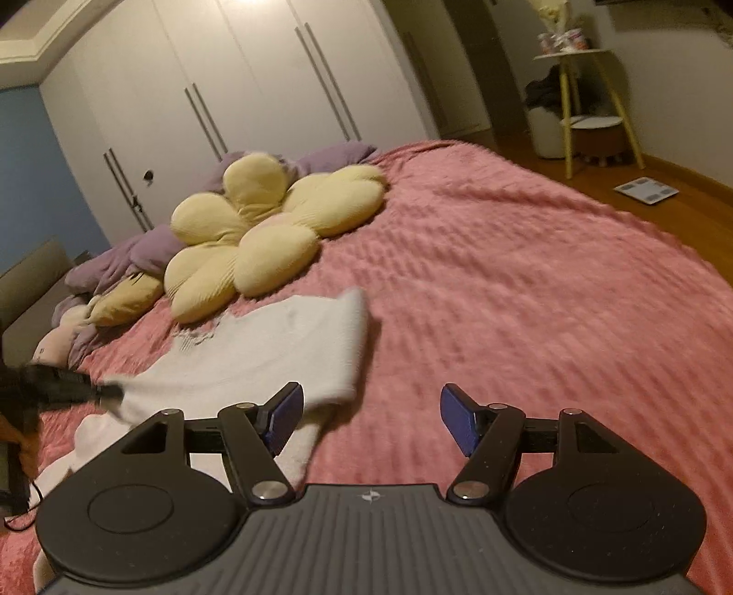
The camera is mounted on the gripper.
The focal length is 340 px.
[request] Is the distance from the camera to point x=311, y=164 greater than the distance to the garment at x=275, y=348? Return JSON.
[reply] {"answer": true}
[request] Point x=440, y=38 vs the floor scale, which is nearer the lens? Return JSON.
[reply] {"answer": "floor scale"}
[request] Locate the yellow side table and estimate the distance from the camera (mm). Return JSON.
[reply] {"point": [566, 114], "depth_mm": 1386}
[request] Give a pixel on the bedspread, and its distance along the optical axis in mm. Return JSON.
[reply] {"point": [526, 297], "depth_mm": 260}
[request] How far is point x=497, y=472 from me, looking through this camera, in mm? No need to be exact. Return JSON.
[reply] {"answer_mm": 61}
